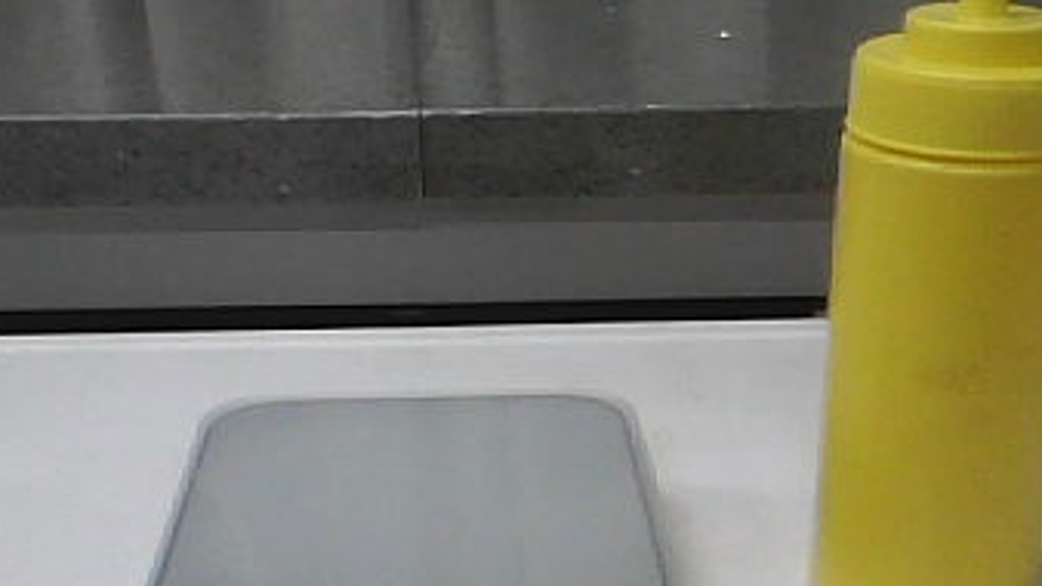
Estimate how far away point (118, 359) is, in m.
0.63
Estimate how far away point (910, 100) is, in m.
0.37
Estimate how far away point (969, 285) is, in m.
0.38
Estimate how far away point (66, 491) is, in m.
0.52
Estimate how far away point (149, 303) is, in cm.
67.2
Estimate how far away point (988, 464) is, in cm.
39.9
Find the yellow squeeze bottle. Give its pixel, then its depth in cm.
(972, 137), 36.8 cm
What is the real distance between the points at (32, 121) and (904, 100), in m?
0.39
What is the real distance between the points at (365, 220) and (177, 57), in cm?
65.9
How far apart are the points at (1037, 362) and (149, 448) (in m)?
0.32
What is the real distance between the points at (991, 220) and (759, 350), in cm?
26.1
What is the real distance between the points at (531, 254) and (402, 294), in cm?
6.1
